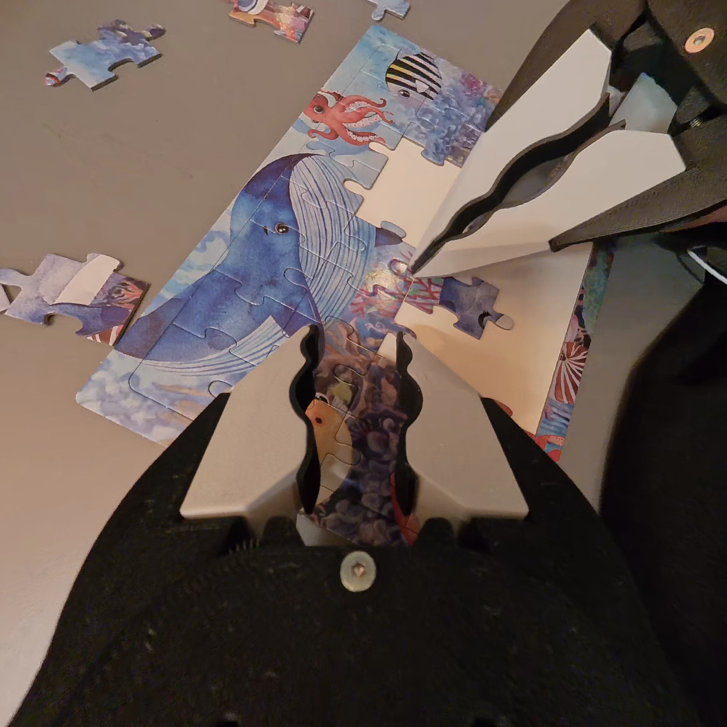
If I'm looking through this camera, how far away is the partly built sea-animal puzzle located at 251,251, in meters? Looks like 0.161 meters.
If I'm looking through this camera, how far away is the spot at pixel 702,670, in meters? Looks like 0.112 meters.
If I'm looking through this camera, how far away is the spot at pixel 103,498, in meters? Looks like 0.124 meters.
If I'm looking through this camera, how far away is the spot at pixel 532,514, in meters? Looks like 0.063 meters.
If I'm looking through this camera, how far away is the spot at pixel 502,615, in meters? Looks like 0.045 meters.
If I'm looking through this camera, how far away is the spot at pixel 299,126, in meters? Looks like 0.185 meters.
